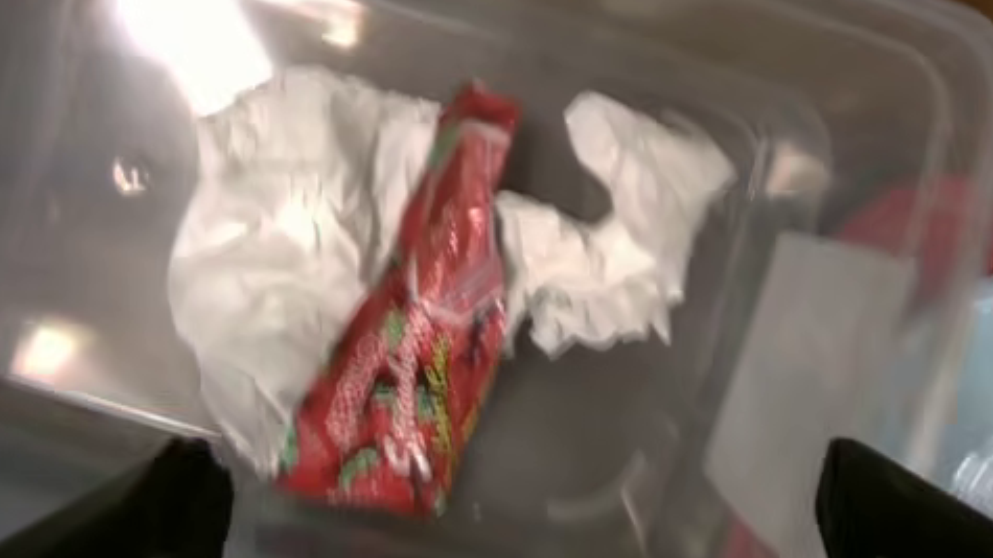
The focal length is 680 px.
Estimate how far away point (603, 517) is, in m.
0.238
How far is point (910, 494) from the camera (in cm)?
7.5
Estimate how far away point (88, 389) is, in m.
0.231
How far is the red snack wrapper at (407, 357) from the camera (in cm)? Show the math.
Actual size ≈ 13.5 cm
Endpoints: (352, 504), (506, 101)
Size in the image = sqrt((506 - 352)^2 + (504 - 101)^2) = 431 px
Distance from the camera = focal length * actual size / size in the image = 680 * 13.5 / 431 = 21.3 cm
